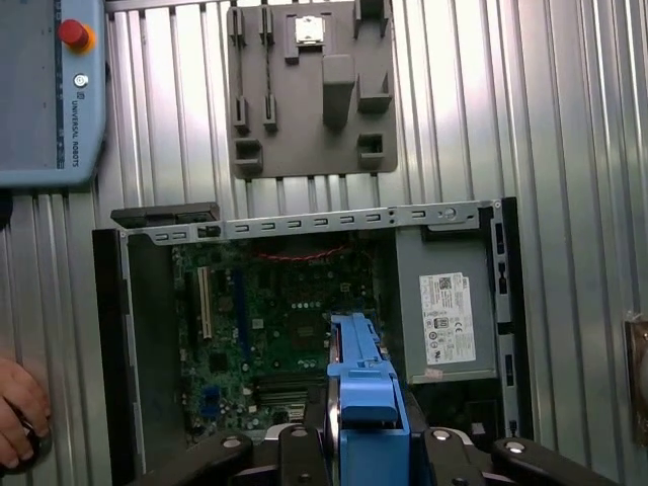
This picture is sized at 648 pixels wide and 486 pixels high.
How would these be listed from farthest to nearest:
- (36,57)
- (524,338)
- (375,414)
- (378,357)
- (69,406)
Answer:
(69,406), (36,57), (524,338), (378,357), (375,414)

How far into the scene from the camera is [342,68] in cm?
36.3

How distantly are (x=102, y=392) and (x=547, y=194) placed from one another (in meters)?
0.62

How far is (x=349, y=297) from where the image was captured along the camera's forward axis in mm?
487

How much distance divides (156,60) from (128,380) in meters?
0.40

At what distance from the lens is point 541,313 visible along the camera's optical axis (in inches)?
19.76

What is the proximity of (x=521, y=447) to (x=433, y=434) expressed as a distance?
0.073ft

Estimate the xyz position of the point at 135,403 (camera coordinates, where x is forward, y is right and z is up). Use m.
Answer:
(0.342, -0.162, -0.134)

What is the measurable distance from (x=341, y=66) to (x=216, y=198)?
0.774 ft

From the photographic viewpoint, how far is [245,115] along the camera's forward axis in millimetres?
481

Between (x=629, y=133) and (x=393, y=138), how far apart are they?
0.986ft

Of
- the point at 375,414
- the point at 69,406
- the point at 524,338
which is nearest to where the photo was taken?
the point at 375,414

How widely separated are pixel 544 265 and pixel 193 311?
0.44 m

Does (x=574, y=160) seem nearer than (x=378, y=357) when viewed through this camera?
No

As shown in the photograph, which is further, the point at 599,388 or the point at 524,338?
the point at 599,388

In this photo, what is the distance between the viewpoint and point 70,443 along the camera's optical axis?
512 millimetres

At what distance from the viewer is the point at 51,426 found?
0.51 metres

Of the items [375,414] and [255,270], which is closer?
[375,414]

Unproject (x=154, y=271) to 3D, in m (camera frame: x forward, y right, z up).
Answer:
(0.417, -0.177, -0.025)

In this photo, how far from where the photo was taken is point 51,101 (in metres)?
0.48

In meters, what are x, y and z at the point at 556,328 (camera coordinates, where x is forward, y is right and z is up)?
(0.502, 0.294, -0.102)

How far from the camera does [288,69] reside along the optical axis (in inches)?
19.65

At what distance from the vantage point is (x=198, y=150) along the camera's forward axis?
510 millimetres
